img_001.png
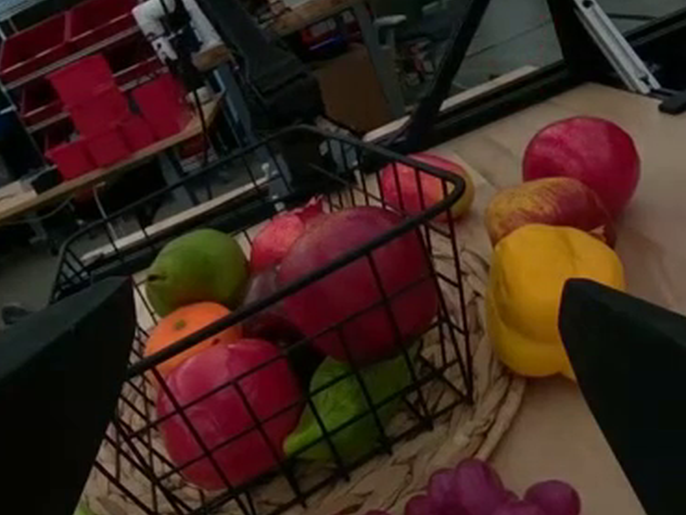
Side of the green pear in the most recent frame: left.
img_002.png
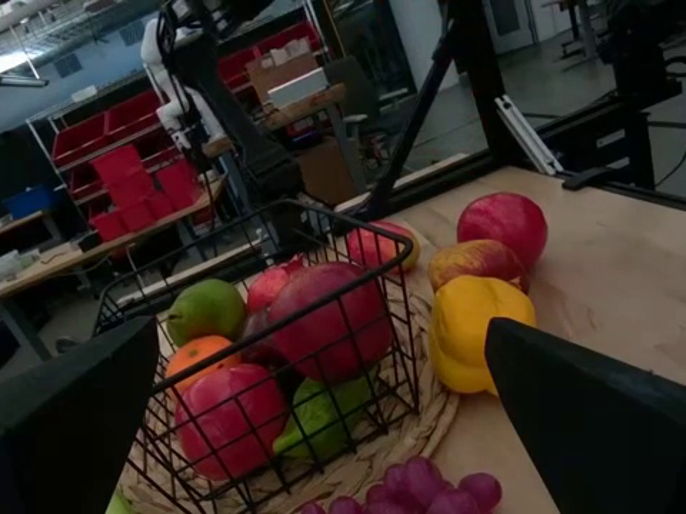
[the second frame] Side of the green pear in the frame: left.
